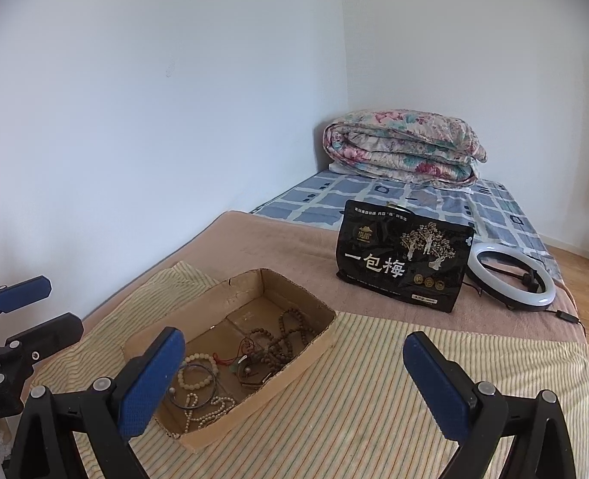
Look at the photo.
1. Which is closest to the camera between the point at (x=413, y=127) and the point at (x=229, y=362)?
point at (x=229, y=362)
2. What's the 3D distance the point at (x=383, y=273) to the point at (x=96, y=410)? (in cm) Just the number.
45.0
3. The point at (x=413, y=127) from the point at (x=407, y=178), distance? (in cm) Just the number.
23.7
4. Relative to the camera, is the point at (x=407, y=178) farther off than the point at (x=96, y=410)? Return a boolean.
True
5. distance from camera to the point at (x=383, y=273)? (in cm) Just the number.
44.3
